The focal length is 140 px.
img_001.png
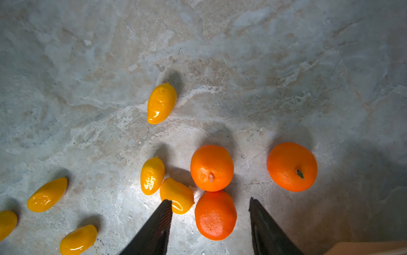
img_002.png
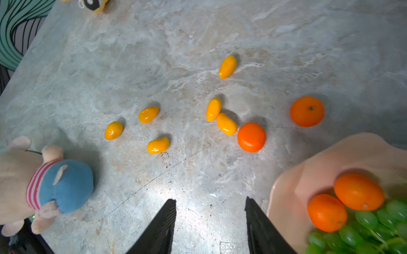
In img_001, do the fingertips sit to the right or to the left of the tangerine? Left.
